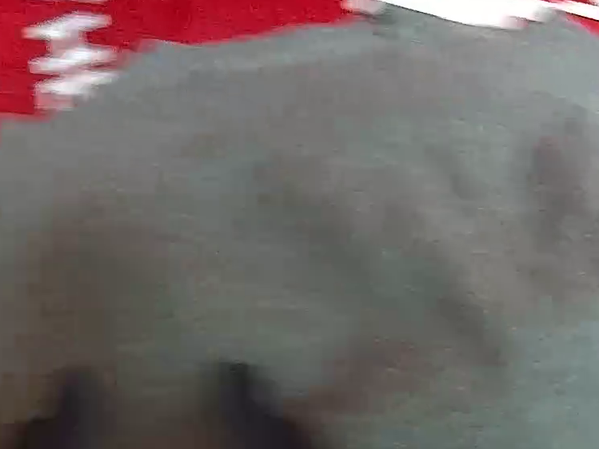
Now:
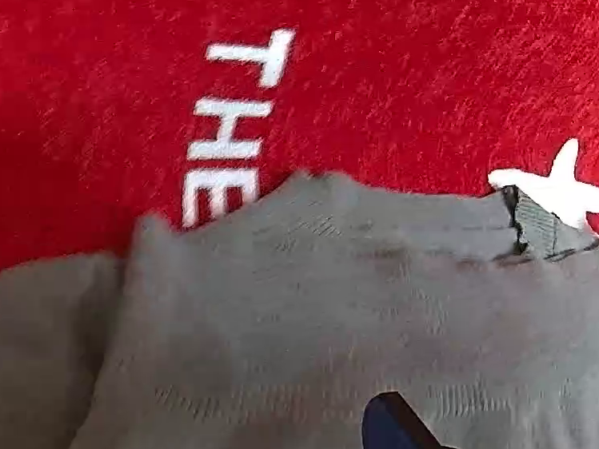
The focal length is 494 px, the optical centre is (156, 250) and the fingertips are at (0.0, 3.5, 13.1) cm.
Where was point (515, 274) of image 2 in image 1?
[370, 67]
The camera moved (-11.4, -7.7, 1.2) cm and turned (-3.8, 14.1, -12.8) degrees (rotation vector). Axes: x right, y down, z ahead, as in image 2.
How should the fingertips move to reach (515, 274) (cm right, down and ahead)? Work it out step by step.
In image 1: (370, 67)
Lens distortion: too large to triangulate
Depth by eye ~ 18.7 cm
Right of the camera ~ 16.8 cm
Down from the camera ~ 1.1 cm
Offset = (right, down, depth) - fingertips = (16.8, 1.1, 18.7) - (0.0, 3.5, 13.1) = (16.8, -2.4, 5.6) cm
Between the fingers? no
